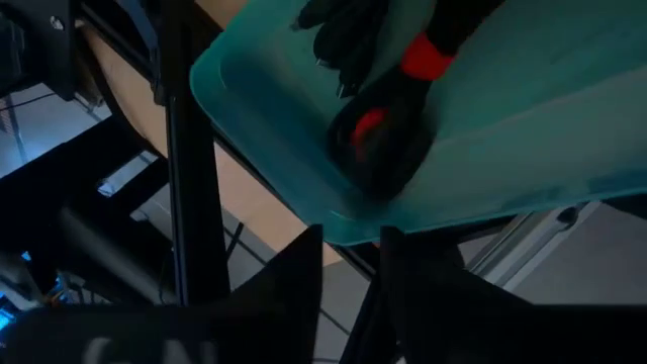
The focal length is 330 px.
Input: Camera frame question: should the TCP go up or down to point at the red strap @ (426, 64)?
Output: up
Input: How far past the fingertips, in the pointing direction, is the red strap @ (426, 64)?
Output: 0.090 meters
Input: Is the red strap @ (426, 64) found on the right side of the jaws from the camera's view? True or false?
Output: true
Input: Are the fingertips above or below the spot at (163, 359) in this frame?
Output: above
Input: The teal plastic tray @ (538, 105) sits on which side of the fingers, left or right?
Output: right
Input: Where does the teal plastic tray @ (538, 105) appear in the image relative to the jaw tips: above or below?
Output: above
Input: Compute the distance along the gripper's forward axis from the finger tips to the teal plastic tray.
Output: 0.076 meters
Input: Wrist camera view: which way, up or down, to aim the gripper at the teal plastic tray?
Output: up
